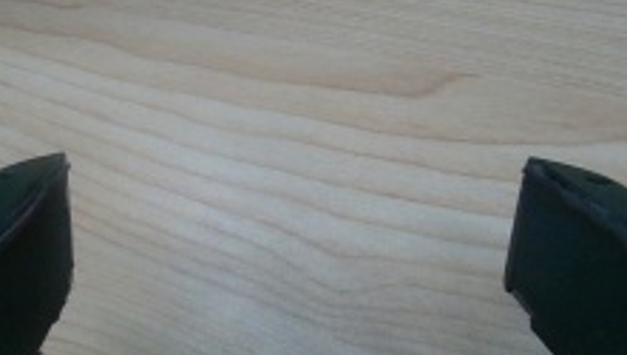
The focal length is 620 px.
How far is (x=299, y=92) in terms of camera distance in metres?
0.176

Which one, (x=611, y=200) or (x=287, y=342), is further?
(x=287, y=342)

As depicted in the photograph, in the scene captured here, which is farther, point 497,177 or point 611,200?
point 497,177

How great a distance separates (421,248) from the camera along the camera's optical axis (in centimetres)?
14.1

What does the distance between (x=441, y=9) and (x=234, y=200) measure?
0.301 feet

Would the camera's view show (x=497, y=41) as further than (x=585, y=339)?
Yes

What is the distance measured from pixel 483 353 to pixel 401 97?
7.3cm

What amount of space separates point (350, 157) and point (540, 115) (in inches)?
1.93

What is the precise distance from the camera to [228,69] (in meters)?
0.185

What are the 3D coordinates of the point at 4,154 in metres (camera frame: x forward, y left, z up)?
(0.168, 0.090, 0.007)

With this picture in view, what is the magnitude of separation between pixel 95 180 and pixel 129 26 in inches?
2.67

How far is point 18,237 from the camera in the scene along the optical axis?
0.072 m

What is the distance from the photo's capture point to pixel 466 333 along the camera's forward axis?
5.04 inches

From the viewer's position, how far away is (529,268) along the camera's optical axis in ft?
0.321

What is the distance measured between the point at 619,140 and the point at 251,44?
0.103 m

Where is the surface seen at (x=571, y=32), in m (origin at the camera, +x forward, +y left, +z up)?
(0.184, -0.072, 0.041)

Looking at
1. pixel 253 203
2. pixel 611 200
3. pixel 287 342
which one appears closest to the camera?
pixel 611 200

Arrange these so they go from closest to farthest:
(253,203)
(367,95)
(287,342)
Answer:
1. (287,342)
2. (253,203)
3. (367,95)

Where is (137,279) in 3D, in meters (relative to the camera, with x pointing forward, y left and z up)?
(0.140, 0.041, -0.024)

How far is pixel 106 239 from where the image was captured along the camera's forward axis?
147 millimetres

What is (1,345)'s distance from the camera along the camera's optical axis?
0.221 ft

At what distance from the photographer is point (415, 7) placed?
0.645 feet

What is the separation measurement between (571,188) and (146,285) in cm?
9.2
